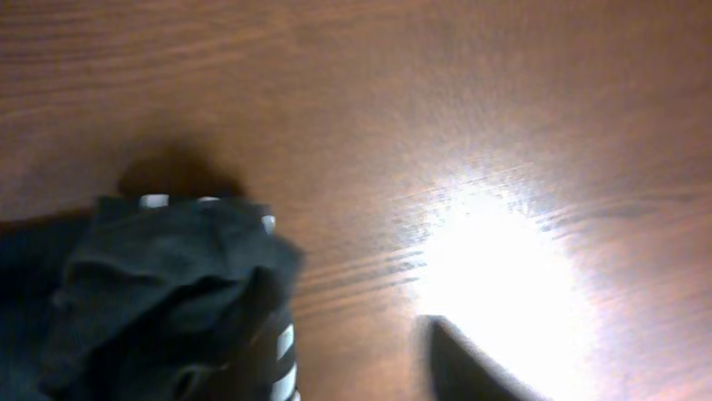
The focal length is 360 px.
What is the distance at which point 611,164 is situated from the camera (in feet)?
0.86

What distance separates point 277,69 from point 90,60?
0.09m

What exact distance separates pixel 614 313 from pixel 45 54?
1.438 ft

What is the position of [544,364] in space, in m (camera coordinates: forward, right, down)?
(0.317, 0.170, 0.146)

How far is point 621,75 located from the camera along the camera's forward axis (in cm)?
24.0

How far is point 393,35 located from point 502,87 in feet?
0.26

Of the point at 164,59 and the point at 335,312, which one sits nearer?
the point at 164,59

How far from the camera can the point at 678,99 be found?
255 mm

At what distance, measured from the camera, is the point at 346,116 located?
8.34 inches

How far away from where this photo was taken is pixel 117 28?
175 millimetres

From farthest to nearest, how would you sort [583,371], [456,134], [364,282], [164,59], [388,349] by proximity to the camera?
[583,371] → [388,349] → [364,282] → [456,134] → [164,59]

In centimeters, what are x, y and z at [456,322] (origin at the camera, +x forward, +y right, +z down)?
(28.0, 8.1, 9.6)

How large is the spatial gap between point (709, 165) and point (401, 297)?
26.4 cm

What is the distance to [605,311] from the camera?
0.31 metres

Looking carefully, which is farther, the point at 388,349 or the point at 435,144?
the point at 388,349

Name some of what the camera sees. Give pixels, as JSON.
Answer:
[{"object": "bunched T-shirt", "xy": [156, 301]}]

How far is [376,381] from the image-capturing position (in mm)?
283

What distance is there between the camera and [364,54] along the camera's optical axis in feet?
0.66
